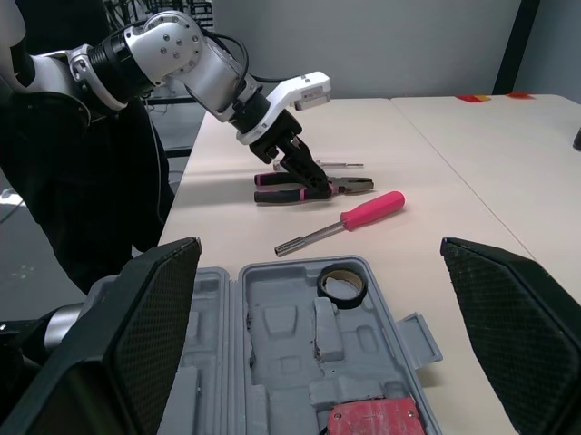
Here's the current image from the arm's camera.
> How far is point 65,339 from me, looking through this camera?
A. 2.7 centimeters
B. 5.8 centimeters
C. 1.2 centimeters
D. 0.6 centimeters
B. 5.8 centimeters
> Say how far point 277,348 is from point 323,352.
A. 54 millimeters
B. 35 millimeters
B. 35 millimeters
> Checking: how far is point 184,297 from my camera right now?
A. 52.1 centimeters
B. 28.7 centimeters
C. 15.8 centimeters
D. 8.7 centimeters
D. 8.7 centimeters
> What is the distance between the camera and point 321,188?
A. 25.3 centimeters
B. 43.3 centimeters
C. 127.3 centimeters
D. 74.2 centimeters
B. 43.3 centimeters
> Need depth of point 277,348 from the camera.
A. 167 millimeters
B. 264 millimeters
B. 264 millimeters
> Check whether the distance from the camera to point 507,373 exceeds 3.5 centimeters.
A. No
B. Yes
B. Yes
